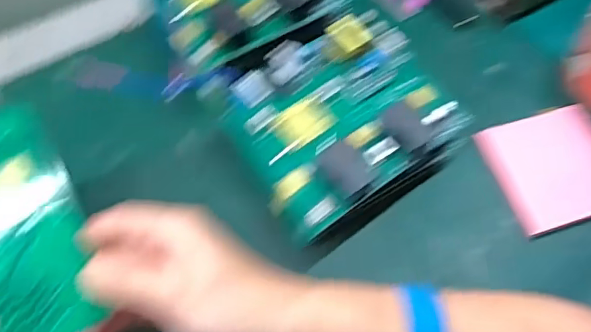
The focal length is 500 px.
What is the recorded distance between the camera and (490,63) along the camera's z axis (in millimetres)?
412

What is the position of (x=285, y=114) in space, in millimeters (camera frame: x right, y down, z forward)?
(-5, -35, 326)

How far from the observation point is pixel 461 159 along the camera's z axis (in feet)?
1.210

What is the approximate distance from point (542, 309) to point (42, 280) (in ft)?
0.791

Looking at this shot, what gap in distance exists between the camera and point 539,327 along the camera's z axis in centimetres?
24.9

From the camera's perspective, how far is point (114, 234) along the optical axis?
26.4 cm

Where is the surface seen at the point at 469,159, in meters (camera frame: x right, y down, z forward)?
(0.133, -0.006, 0.368)

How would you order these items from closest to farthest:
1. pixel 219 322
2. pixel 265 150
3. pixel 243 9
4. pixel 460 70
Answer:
pixel 219 322, pixel 265 150, pixel 243 9, pixel 460 70

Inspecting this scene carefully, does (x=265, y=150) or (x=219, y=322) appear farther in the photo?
(x=265, y=150)

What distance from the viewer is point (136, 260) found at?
0.857 ft

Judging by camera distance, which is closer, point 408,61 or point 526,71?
point 408,61

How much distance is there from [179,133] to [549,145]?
0.911 feet

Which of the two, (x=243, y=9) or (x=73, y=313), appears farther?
(x=243, y=9)

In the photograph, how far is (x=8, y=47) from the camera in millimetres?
441

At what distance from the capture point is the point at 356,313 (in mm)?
251

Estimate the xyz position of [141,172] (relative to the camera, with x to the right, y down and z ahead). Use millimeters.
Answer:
(-108, 3, 373)

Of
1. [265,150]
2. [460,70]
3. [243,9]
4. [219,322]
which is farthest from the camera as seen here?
[460,70]

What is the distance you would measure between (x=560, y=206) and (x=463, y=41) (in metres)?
0.167

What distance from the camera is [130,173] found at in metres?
0.371

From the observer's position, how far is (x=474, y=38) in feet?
1.381

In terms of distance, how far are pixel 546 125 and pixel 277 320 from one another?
9.99 inches

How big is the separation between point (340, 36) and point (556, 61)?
8.63 inches

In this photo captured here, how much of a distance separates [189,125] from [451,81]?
0.217 m
